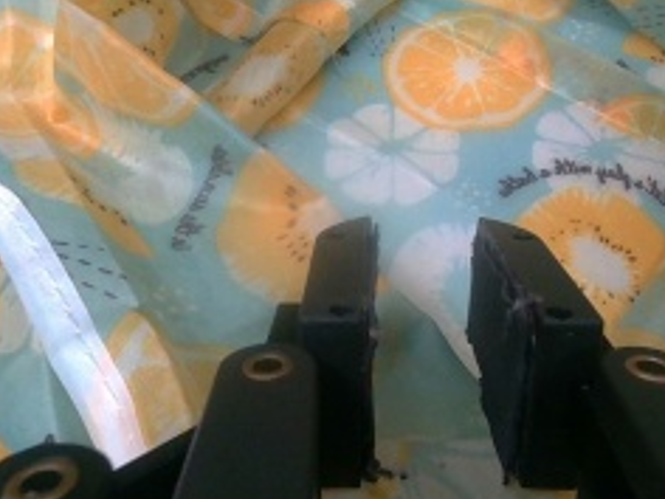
**Question:** I need to know if the fabric at (471, 63) is closer than 30 cm to the camera.
**Answer:** yes

**Question:** In this photo, does the surface at (511, 345) lie less than 6 cm from the point the shot was taken from?
**Answer:** no

**Question:** Looking at this photo, is the surface at (401, 198) farther from the camera than the surface at (356, 331)?
**Answer:** yes

**Question:** Does the surface at (404, 221) appear closer to the camera than the surface at (260, 38) in this picture?
**Answer:** yes

**Question:** How far away does the surface at (207, 429) sit from the point where this was shot? In centimeters, please.
**Answer:** 6.3 cm

